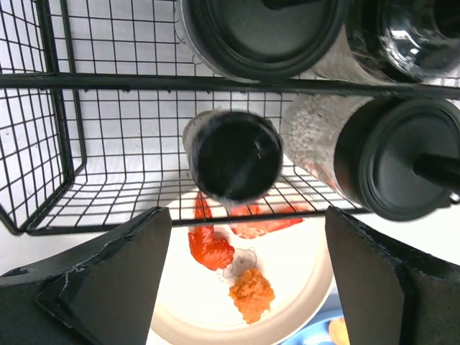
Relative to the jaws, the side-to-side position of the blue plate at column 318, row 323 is 7.9 cm to the right.
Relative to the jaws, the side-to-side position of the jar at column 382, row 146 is 6.1 cm to the right.
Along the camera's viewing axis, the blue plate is 35.1 cm out.
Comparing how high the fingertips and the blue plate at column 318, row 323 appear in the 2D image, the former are higher.
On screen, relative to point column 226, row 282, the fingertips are higher.
